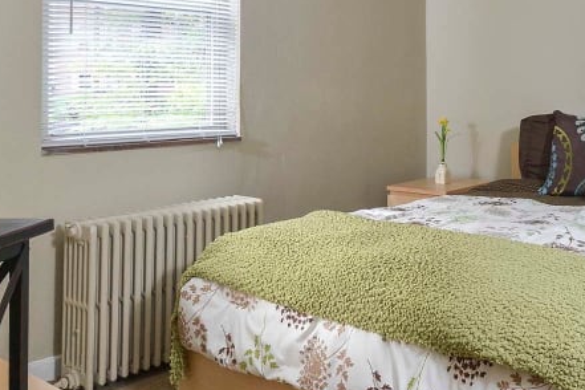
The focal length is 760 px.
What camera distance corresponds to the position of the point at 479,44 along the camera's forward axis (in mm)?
4587

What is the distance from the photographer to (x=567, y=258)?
2.17 metres

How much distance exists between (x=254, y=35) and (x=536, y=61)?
65.1 inches

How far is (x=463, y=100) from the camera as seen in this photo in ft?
15.5

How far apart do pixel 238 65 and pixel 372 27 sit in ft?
3.46

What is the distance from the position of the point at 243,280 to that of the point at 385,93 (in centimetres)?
243

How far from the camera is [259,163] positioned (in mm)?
4030

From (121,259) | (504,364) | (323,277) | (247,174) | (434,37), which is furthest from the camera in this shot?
(434,37)

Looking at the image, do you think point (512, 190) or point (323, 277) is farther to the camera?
point (512, 190)

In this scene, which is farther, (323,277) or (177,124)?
(177,124)

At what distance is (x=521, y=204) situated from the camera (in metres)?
3.30

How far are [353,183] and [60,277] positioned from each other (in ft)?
5.85

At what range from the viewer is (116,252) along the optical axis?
3234mm

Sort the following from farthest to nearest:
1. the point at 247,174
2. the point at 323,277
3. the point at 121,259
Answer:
1. the point at 247,174
2. the point at 121,259
3. the point at 323,277

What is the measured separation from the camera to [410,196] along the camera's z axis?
14.0ft

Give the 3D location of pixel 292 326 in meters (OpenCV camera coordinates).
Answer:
(0.01, 0.39, 2.32)

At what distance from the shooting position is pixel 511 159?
446cm

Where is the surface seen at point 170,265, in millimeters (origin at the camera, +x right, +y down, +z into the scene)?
(-503, 299, 3429)

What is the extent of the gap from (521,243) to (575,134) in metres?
1.43

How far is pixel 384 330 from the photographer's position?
2049mm

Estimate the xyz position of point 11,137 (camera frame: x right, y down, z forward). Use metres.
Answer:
(-1.07, -0.23, 3.22)

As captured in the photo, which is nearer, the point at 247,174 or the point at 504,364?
the point at 504,364

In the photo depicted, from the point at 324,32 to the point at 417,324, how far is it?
2625 millimetres
